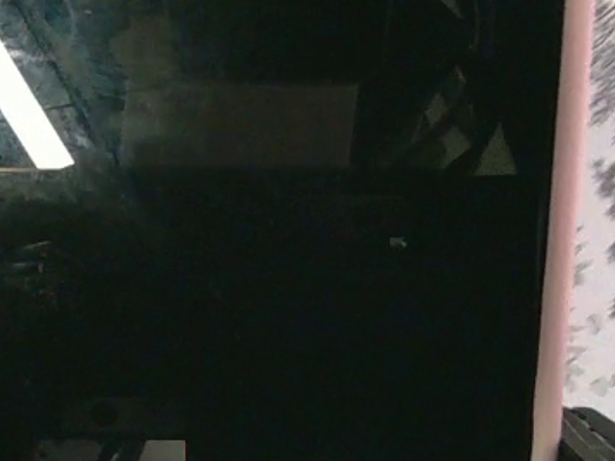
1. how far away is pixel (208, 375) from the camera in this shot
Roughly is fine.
around 0.08 meters
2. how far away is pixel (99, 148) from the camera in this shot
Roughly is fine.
around 0.07 meters
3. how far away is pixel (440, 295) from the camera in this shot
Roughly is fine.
around 0.08 meters
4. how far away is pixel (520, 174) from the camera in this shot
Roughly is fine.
around 0.08 meters
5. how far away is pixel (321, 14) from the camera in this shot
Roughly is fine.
around 0.07 meters
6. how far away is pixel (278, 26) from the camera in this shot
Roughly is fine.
around 0.07 meters
